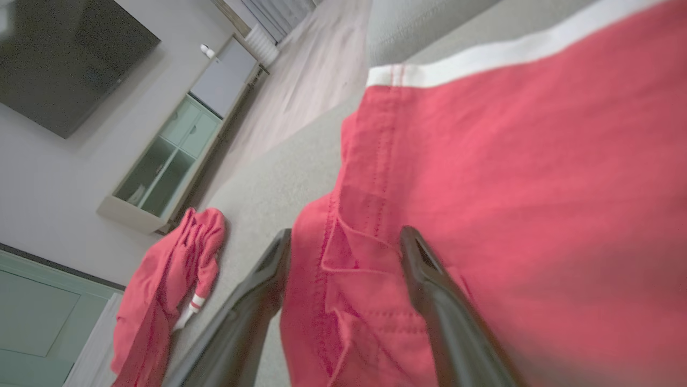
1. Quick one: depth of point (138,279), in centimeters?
28.9 cm.
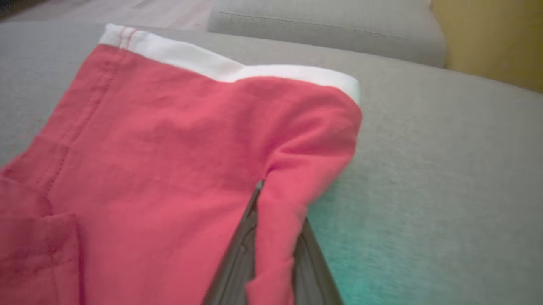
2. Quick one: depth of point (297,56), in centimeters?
24.3 cm.
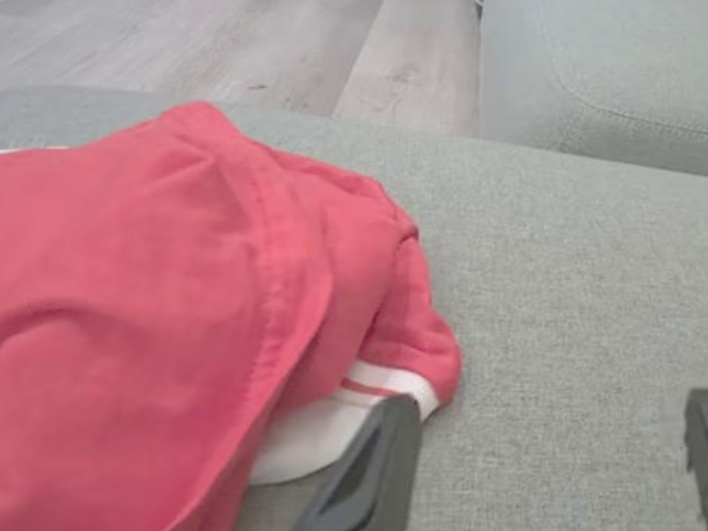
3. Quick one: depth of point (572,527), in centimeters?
17.9 cm.
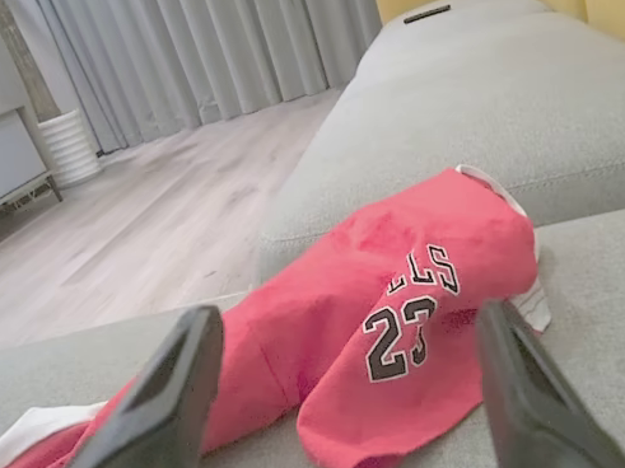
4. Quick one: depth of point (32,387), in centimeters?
44.2 cm.
